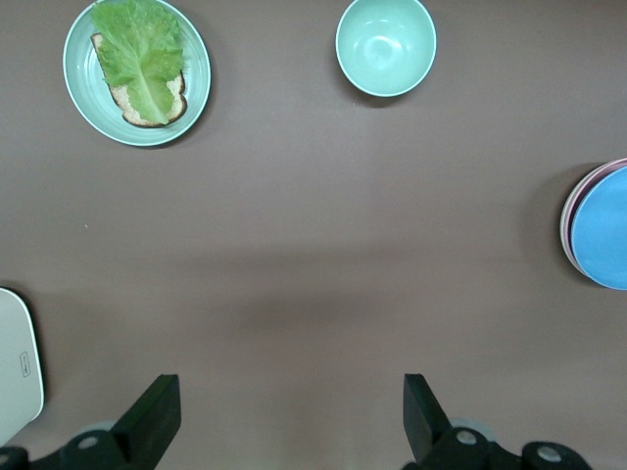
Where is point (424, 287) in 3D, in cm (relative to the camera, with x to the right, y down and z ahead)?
(17.6, 7.9, 61.9)

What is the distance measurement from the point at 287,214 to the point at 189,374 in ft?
1.034

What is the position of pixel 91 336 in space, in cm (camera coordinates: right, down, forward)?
(-36.7, 15.8, 61.4)

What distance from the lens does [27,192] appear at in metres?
0.570

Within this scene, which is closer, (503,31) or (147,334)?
(503,31)

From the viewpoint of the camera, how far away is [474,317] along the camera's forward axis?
0.632 m

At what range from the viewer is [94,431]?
11.0 cm

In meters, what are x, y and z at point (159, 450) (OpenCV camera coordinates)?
(-0.055, 0.074, 0.132)

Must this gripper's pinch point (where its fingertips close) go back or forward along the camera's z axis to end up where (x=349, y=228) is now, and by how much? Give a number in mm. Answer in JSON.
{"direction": "forward", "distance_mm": 433}

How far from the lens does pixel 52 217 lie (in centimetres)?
57.8

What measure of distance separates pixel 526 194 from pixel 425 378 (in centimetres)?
34.6

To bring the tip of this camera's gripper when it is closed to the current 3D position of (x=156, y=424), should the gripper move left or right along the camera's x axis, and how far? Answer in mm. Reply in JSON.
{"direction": "left", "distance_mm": 45}

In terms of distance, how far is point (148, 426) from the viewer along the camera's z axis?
12.3 centimetres

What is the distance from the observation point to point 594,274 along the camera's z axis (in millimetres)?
607

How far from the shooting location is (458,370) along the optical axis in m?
0.648

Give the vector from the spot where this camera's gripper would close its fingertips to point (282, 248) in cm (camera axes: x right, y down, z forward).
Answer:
(-4.3, -4.8, 43.4)

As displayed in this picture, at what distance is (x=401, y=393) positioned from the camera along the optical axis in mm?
651

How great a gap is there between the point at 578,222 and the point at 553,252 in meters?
0.059

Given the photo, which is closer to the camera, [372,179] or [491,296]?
[372,179]

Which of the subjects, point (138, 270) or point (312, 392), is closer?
point (138, 270)

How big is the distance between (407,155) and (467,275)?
0.724ft

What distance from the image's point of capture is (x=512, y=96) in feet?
1.871

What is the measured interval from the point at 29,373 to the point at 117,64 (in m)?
0.493

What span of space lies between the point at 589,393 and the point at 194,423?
2.276 ft

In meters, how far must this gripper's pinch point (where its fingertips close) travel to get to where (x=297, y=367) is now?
0.496
